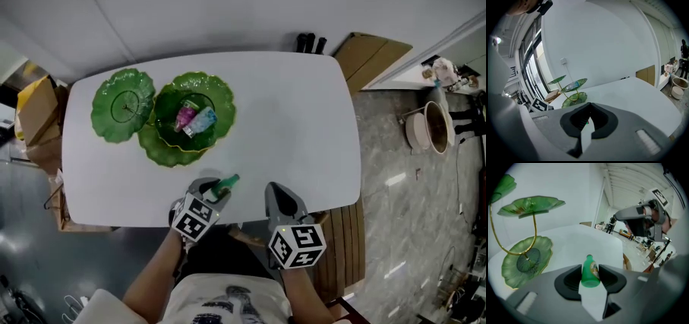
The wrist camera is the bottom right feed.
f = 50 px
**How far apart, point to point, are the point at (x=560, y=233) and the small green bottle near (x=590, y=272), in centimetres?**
~35.4 centimetres

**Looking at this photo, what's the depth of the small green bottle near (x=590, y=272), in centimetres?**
~8.2 centimetres

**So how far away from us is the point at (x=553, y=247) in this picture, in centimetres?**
~20.9 centimetres

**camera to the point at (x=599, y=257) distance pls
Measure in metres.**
~0.215 metres

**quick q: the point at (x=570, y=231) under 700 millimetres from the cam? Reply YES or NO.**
YES

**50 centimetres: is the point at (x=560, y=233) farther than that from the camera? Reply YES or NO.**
NO

